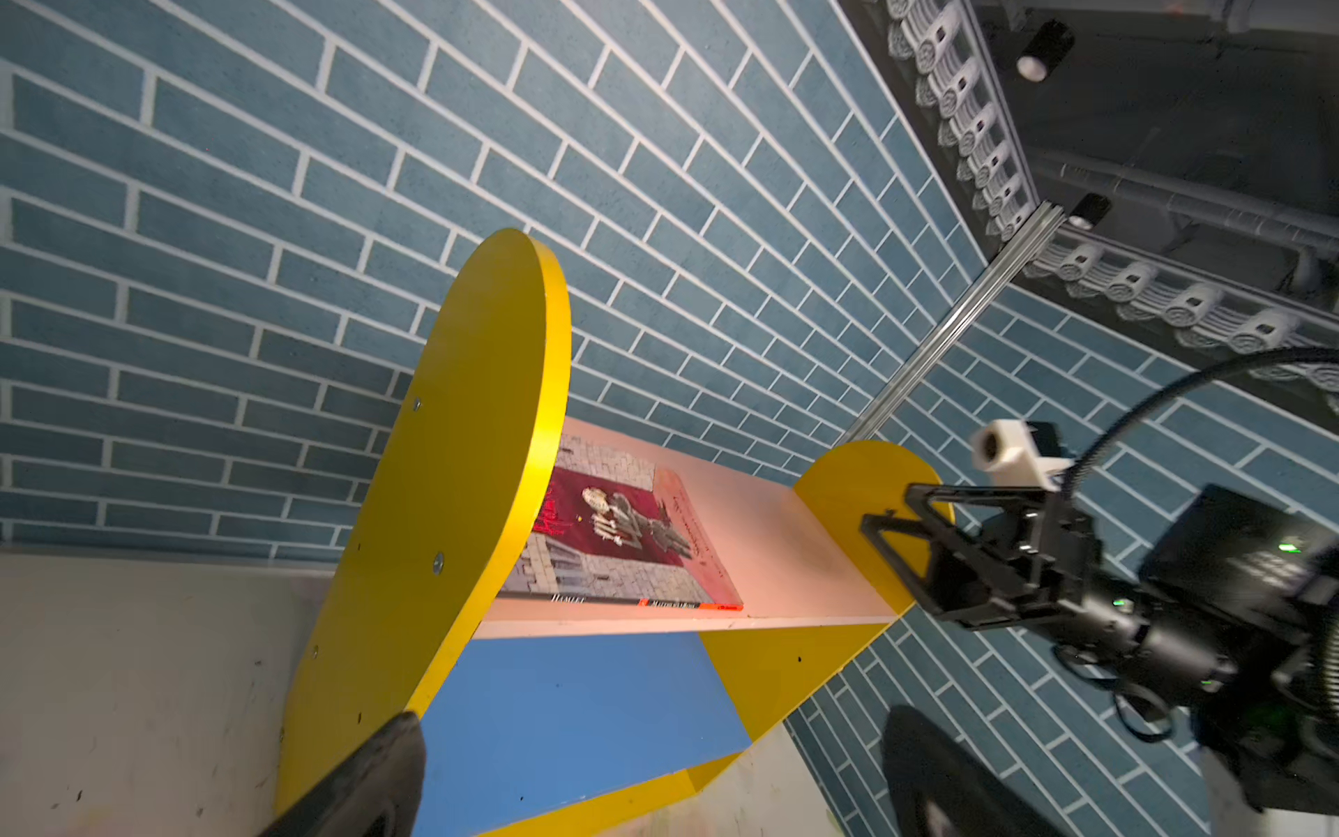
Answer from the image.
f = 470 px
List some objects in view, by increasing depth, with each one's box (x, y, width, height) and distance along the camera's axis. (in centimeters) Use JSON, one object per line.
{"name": "yellow wooden shelf", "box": [276, 230, 663, 605], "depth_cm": 23.6}
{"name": "red book", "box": [500, 433, 242, 177], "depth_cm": 31.8}

